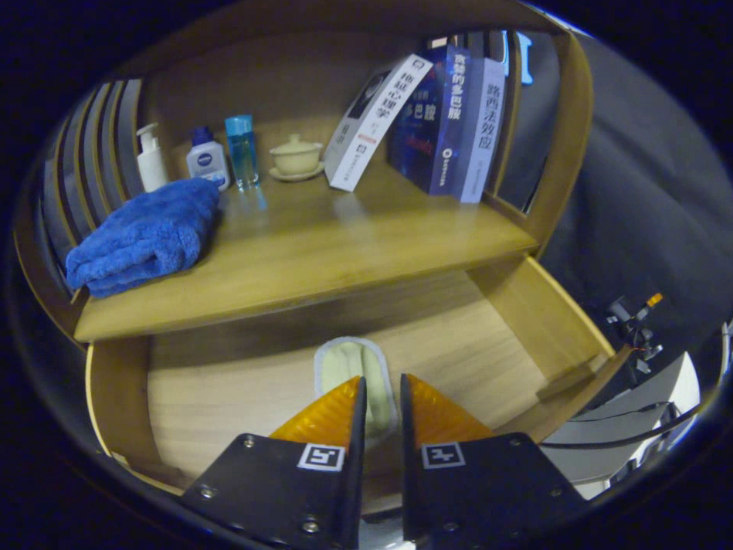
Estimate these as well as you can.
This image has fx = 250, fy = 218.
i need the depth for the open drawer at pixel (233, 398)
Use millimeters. 211 millimeters
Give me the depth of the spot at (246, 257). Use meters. 0.209 meters
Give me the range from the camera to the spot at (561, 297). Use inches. 8.0 inches
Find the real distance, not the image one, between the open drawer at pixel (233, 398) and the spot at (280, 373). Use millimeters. 65 millimeters
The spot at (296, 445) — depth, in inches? 2.6 inches
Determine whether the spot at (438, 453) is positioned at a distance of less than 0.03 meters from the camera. nope
